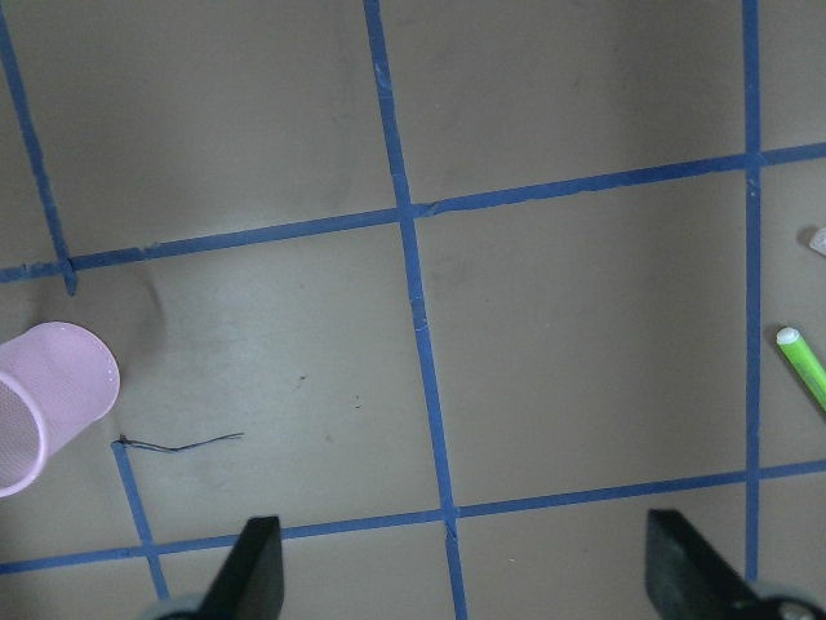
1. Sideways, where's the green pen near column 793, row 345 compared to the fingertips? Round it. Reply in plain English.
With respect to the gripper tips, the lateral displacement of the green pen near column 793, row 345 is 25 cm to the right.
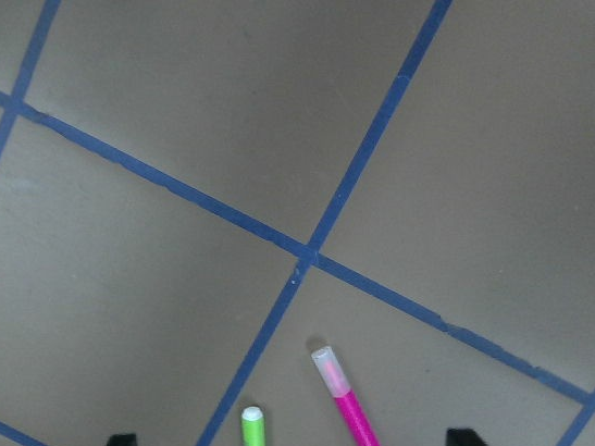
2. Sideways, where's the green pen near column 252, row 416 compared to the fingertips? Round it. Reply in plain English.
With respect to the gripper tips, the lateral displacement of the green pen near column 252, row 416 is 1 cm to the left.
